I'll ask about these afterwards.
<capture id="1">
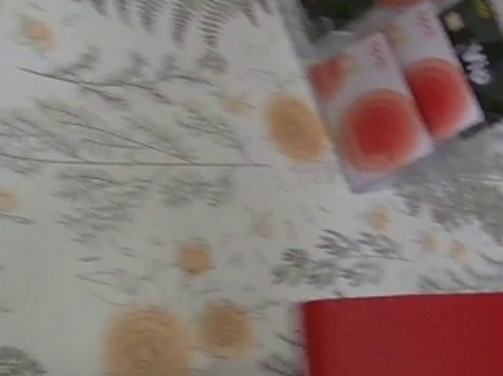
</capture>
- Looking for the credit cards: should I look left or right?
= right
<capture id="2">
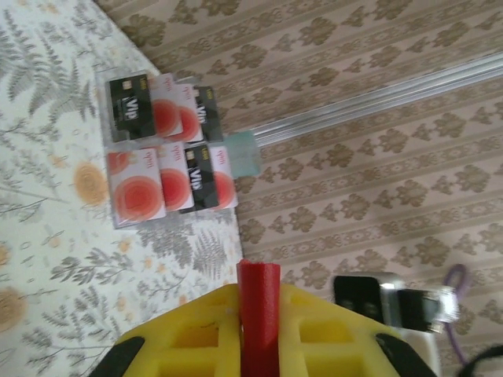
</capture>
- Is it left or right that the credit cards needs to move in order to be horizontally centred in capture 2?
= right
